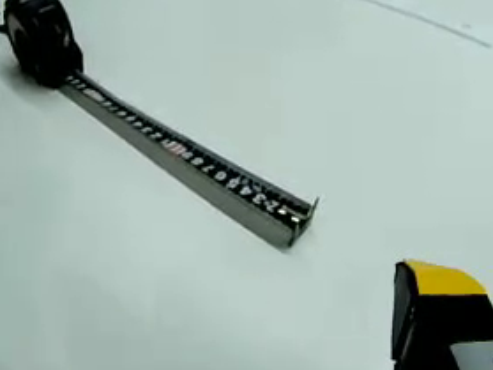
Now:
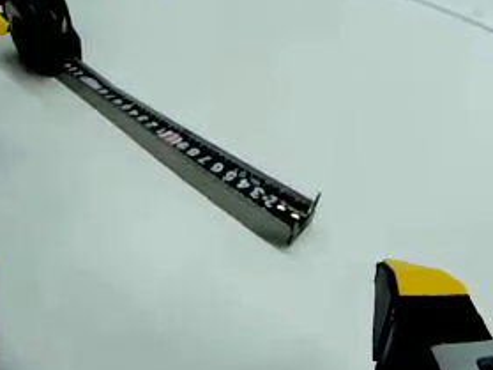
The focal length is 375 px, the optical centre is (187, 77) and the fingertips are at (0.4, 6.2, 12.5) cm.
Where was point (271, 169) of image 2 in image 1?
[270, 176]
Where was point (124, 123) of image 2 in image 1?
[128, 133]
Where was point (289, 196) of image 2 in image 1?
[289, 200]
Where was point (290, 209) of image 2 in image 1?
[291, 213]
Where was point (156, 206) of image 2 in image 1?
[157, 212]
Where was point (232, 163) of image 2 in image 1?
[234, 172]
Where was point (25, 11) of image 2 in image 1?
[28, 25]
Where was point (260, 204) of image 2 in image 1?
[263, 209]
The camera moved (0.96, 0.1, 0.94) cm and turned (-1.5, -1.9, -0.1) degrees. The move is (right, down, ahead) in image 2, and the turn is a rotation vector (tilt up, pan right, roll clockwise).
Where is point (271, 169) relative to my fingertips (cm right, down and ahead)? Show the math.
In image 1: (270, 176)
Lens distortion: too large to triangulate
Depth ≈ 22.1 cm
Right of the camera ≈ 5.1 cm
Down from the camera ≈ 5.6 cm
Offset = (right, down, depth) − fingertips = (5.1, 5.6, 22.1) − (0.4, 6.2, 12.5) = (4.7, -0.6, 9.6) cm
Is that point where the fingertips would close? no
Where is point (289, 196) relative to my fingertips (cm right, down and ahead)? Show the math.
In image 1: (289, 200)
Lens distortion: too large to triangulate
Depth ≈ 19.2 cm
Right of the camera ≈ 5.5 cm
Down from the camera ≈ 6.5 cm
Offset = (right, down, depth) − fingertips = (5.5, 6.5, 19.2) − (0.4, 6.2, 12.5) = (5.1, 0.3, 6.7) cm
Is that point where the fingertips would close? no
